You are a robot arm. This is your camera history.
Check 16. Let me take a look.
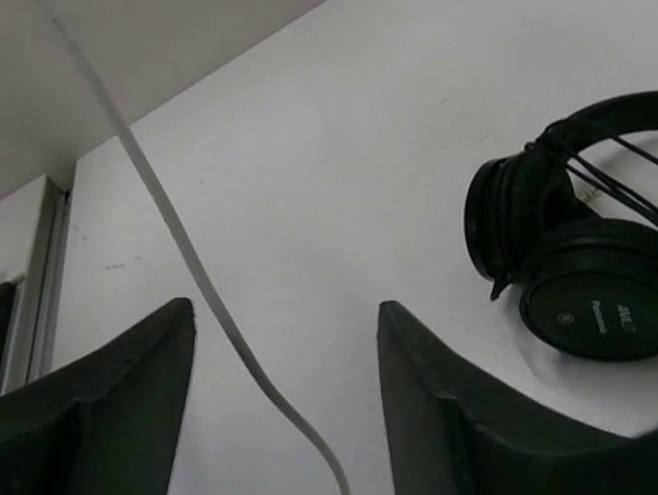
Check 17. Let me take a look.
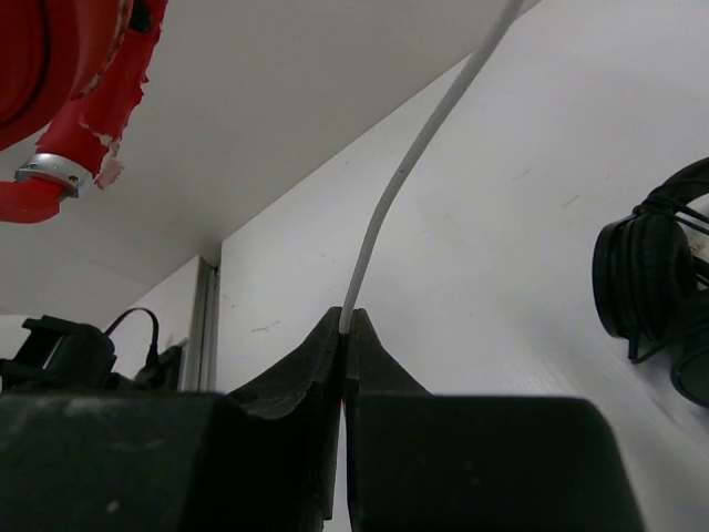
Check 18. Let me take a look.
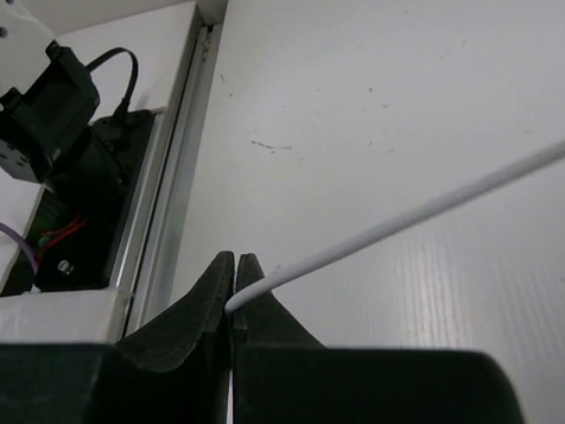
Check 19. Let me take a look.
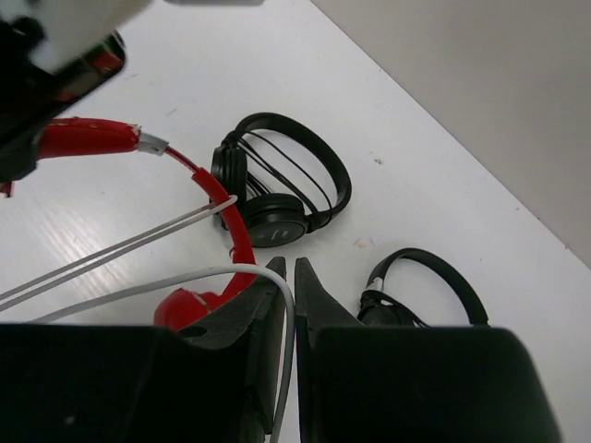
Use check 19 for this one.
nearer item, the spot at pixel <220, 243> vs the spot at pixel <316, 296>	the spot at pixel <316, 296>
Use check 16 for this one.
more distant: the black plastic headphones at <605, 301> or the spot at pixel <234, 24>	the spot at pixel <234, 24>
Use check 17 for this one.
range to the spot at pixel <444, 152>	19.5 inches
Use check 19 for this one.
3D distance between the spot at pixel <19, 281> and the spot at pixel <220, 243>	6.8 inches
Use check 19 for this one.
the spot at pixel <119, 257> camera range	13.2 inches
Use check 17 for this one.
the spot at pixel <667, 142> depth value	12.9 inches
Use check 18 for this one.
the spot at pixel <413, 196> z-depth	13.6 inches
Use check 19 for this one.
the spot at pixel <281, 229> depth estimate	13.8 inches
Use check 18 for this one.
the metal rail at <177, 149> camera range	17.5 inches
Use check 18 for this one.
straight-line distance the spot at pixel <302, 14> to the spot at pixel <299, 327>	19.1 inches
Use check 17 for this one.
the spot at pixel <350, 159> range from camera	24.4 inches
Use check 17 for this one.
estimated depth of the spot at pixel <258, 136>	24.6 inches
